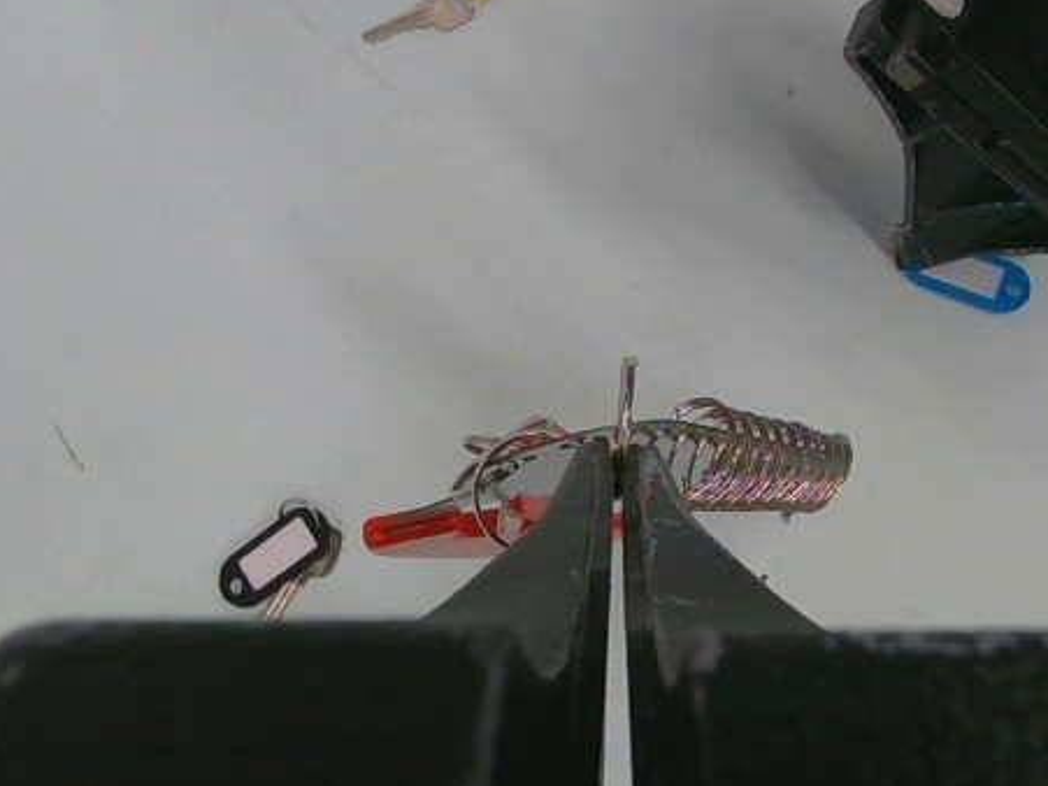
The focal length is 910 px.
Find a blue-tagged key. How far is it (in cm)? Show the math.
Position in the image: (988, 282)
Edges: (916, 284), (1030, 284)
Size in pixels = 1030 - 916 = 114 px
Real size ~ 4.4 cm
Depth = focal length * real size / size in pixels = 910 * 4.4 / 114 = 35.1 cm
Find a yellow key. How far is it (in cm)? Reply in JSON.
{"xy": [447, 3], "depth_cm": 41.6}
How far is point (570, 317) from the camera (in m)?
0.37
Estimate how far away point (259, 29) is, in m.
0.42
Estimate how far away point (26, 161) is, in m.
0.41
